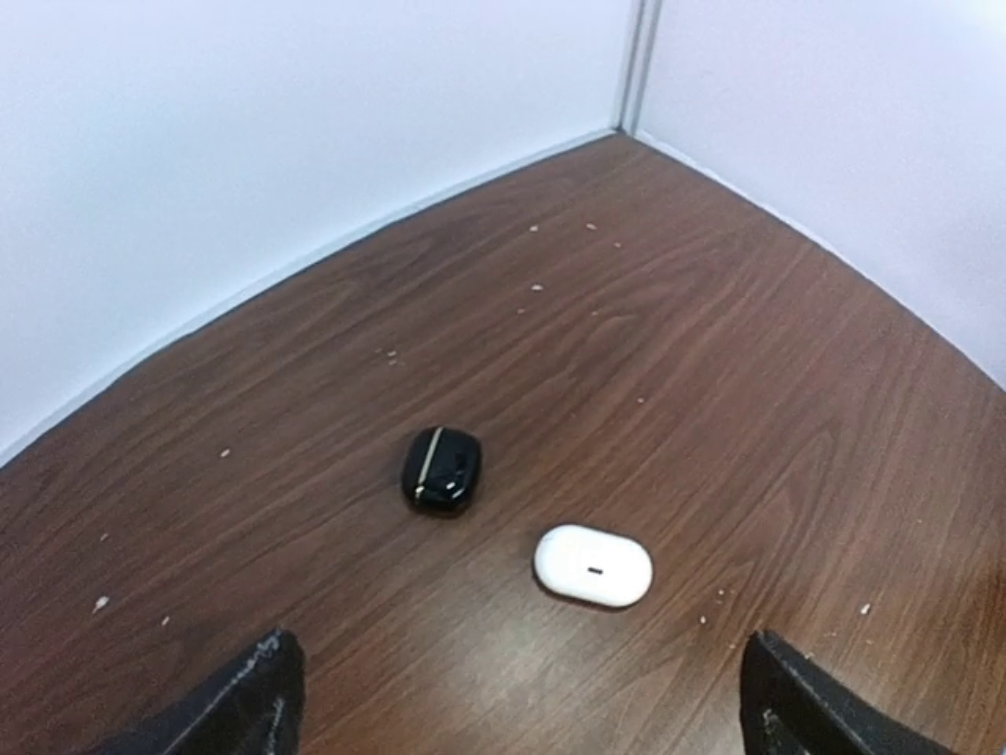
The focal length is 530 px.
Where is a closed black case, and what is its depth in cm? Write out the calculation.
Pixel: (444, 466)
Opposite edges: (434, 513), (447, 428)
Size in pixels = √((447 − 434)² + (513 − 428)²) = 86 px
Physical size ≈ 5.4 cm
Distance from the camera = focal length × physical size / size in pixels = 530 × 5.4 / 86 = 33.3 cm
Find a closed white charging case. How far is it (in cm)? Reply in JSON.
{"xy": [596, 563], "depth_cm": 27.9}
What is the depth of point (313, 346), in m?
0.391
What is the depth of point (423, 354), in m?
0.393
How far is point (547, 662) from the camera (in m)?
0.266
